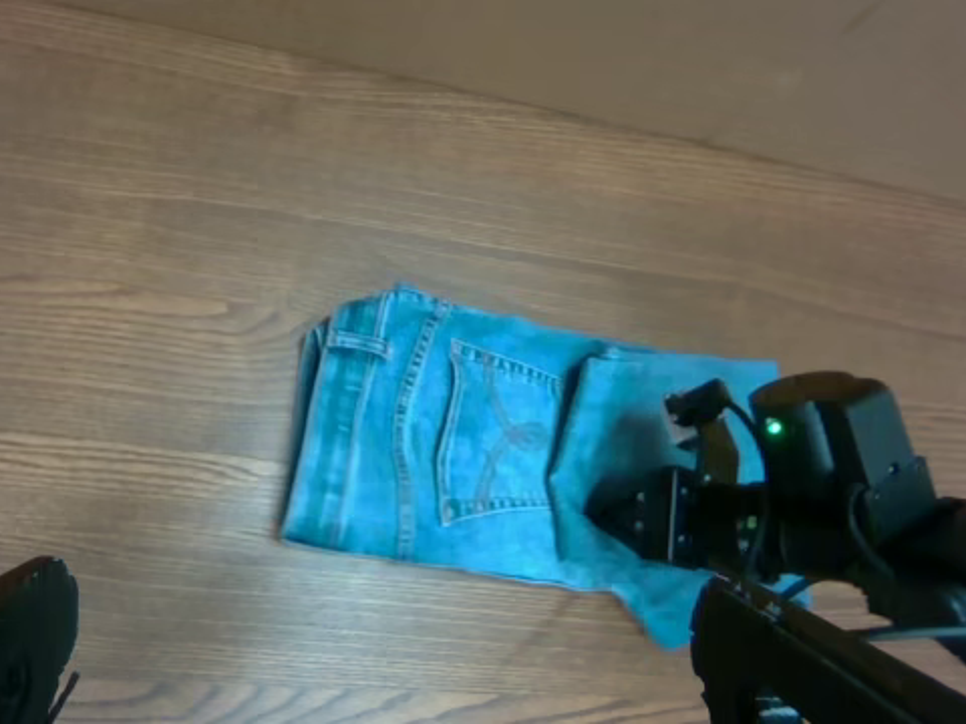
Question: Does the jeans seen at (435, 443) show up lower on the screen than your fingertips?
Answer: no

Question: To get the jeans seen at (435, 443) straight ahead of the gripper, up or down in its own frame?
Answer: down

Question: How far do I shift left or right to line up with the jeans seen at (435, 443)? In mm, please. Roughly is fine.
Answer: right by 37

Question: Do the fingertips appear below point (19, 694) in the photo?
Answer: no

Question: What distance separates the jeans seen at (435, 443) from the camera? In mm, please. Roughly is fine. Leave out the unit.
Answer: 525

